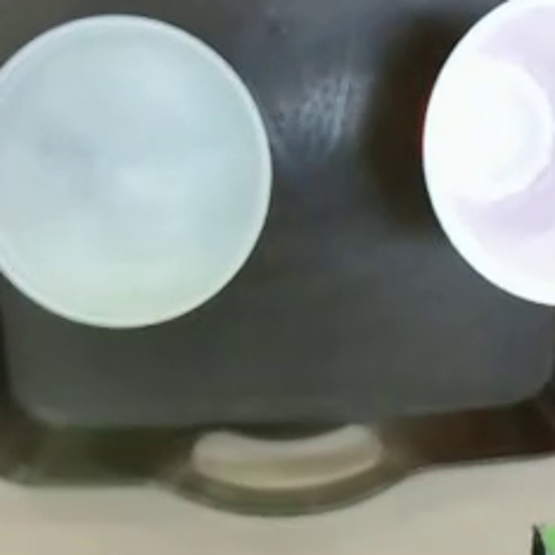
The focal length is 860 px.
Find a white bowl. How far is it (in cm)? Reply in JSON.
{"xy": [117, 169], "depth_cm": 35.3}
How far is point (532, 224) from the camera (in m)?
0.326
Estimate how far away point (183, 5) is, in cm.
34.5
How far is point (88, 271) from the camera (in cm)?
33.6
